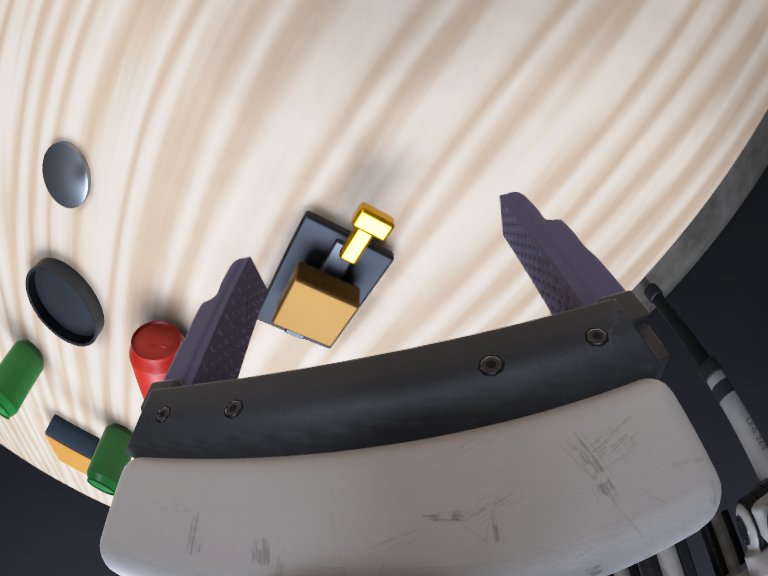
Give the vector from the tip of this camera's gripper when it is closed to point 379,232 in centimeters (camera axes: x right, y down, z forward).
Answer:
(0.1, -1.6, 7.4)

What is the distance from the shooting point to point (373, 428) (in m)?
0.055

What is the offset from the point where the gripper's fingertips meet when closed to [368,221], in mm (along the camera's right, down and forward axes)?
(-6, -23, 70)

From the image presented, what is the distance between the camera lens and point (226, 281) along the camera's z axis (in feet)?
0.450

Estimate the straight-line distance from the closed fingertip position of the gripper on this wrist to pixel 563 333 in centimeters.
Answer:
10.3

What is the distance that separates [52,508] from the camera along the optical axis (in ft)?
4.125

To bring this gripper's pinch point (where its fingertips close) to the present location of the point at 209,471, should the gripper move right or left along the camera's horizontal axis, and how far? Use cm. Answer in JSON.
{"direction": "left", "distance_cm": 2.8}

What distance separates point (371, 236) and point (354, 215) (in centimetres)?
2.1

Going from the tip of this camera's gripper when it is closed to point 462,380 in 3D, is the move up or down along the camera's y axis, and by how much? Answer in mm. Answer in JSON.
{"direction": "down", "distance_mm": 35}

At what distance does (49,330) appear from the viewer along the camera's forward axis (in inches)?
13.35

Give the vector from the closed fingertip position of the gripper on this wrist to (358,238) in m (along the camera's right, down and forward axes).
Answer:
(-0.013, -0.014, 0.086)

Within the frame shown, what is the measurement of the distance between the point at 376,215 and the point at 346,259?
0.042 metres

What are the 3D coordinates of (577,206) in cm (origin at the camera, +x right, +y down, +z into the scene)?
(16.6, -7.0, 27.0)

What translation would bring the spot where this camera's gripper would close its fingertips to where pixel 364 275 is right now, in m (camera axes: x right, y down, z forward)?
(-0.012, 0.009, 0.140)

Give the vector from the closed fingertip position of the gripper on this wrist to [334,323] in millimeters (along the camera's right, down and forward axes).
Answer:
(-35, 47, 127)

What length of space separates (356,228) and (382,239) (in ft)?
0.064

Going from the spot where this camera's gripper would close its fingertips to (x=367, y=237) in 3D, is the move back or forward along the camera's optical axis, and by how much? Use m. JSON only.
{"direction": "forward", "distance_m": 0.085}

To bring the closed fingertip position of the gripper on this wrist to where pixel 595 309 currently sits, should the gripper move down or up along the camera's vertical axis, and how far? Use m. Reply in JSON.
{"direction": "down", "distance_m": 0.023}

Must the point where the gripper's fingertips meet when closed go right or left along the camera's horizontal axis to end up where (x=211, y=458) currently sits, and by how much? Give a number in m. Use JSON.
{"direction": "left", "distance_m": 0.029}

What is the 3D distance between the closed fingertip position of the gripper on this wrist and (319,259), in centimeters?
13.8
